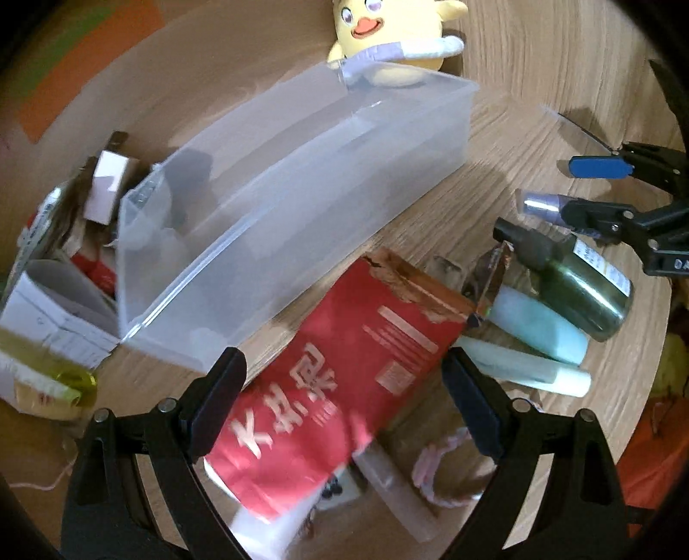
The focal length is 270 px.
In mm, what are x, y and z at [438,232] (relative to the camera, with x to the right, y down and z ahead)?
(63, -30, 167)

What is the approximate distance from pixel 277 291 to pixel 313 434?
0.278 ft

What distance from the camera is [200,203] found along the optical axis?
0.223 metres

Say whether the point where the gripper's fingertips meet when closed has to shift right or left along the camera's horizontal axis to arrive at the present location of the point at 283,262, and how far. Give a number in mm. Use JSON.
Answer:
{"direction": "left", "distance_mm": 32}

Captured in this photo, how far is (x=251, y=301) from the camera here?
14.0cm

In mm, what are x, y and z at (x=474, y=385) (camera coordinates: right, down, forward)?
(43, 35, 74)

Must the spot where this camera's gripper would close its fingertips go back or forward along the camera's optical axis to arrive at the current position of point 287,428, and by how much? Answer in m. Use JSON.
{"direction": "back", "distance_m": 0.039}

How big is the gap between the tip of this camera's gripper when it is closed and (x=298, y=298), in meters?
0.052

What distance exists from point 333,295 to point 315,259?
47 millimetres

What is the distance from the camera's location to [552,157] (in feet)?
0.577

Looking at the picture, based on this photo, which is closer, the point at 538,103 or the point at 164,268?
the point at 164,268

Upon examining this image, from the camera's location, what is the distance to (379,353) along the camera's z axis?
3.72 inches

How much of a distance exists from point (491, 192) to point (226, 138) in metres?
0.230

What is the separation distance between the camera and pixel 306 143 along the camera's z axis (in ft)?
0.847

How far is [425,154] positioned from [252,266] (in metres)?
0.125

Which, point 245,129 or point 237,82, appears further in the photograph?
point 237,82

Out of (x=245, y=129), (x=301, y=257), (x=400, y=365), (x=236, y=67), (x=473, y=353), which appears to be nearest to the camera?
(x=400, y=365)

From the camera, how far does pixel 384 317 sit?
3.93 inches

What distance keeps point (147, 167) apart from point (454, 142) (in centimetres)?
32.5

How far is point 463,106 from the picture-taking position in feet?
0.449

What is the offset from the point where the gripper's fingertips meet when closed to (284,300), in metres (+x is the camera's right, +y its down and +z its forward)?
(-0.037, -0.022, 0.031)

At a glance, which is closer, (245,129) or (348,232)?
(348,232)

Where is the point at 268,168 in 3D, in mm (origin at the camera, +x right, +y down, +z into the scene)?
(-78, -113, 249)

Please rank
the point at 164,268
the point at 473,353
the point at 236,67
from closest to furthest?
the point at 473,353 < the point at 164,268 < the point at 236,67

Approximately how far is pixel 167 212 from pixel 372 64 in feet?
0.773

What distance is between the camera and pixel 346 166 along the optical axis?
4.63 inches

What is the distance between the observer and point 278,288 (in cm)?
14.9
